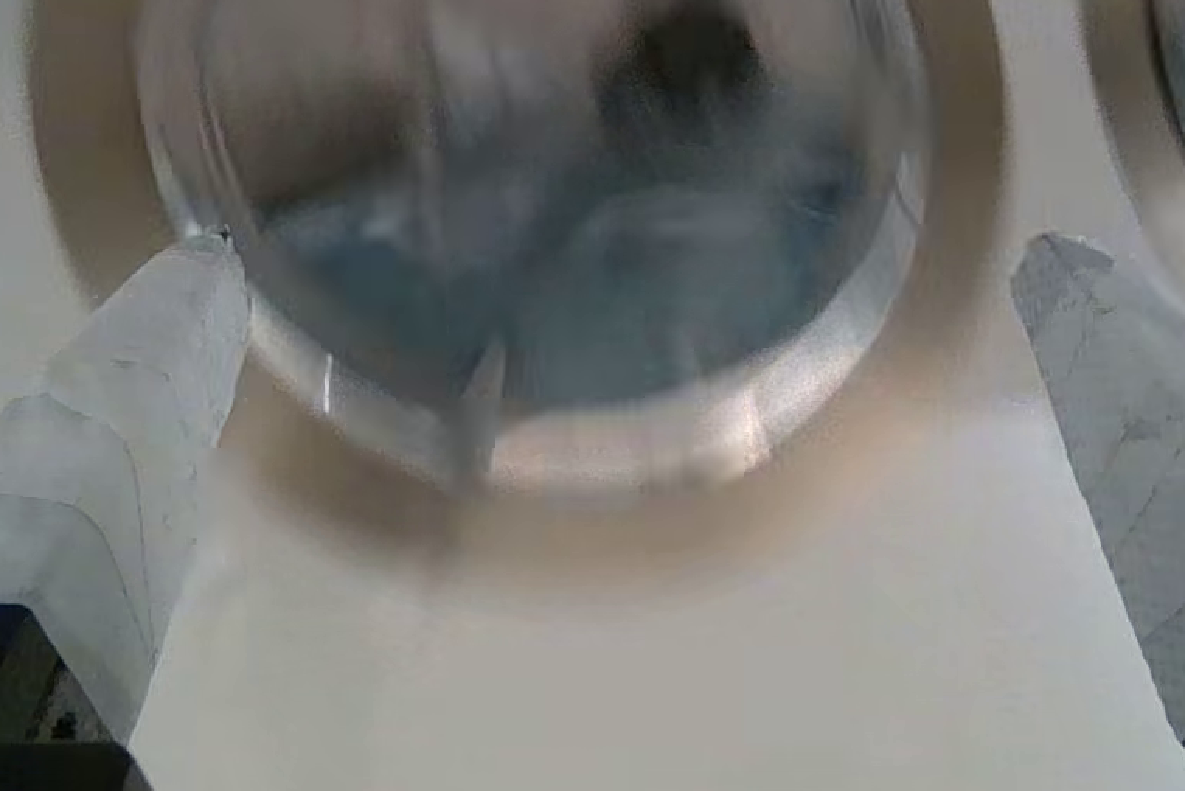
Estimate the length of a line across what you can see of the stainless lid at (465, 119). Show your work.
Real span ≈ 25.3 cm
Endpoints: (146, 119), (927, 119)
Span in pixels = 927 − 146 = 781 px
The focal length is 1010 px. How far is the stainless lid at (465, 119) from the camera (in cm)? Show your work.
Distance from the camera = focal length × real span ÷ span in pixels = 1010 × 25.3 ÷ 781 = 32.7 cm
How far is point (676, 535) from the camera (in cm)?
30.7
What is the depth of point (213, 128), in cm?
29.3
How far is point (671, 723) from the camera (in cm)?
30.3
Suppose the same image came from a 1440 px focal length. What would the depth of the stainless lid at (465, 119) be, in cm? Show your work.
Distance from the camera = focal length × real span ÷ span in pixels = 1440 × 25.3 ÷ 781 = 46.6 cm
